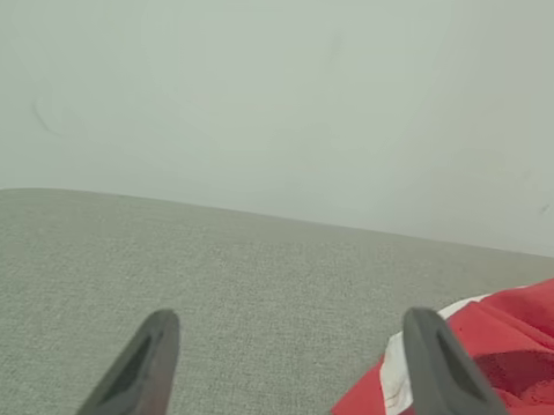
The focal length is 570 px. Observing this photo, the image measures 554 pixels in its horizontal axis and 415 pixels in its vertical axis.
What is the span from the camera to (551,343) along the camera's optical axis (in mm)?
248

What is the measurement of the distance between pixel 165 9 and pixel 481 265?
40.9 cm

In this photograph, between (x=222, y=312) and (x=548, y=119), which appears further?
(x=548, y=119)

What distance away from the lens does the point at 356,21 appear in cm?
60.1

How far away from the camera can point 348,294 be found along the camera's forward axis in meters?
0.371

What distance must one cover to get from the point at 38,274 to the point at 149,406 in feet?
1.025

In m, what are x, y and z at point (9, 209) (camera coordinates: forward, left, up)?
(0.471, 0.222, -0.003)

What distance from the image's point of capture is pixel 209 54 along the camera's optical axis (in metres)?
0.623

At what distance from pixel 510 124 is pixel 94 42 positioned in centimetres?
45.8

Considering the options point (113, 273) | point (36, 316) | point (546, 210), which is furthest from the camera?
point (546, 210)

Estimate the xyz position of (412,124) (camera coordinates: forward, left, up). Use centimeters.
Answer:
(63.1, -14.8, 8.9)

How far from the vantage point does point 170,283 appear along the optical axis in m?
0.363

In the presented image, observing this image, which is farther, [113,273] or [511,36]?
[511,36]

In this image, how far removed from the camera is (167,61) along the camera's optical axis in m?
0.629

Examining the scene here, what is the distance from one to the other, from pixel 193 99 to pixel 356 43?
18.5cm

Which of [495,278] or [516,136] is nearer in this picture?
[495,278]

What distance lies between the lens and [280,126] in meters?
0.642

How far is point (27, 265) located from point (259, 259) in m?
0.158

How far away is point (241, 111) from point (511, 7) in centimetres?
29.6

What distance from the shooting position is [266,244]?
43.2 centimetres

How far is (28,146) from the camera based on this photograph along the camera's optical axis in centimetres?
67.2

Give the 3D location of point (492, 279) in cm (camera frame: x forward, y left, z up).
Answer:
(42.0, -16.2, -5.5)

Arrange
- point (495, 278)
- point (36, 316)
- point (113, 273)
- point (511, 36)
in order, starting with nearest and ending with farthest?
point (36, 316) < point (113, 273) < point (495, 278) < point (511, 36)
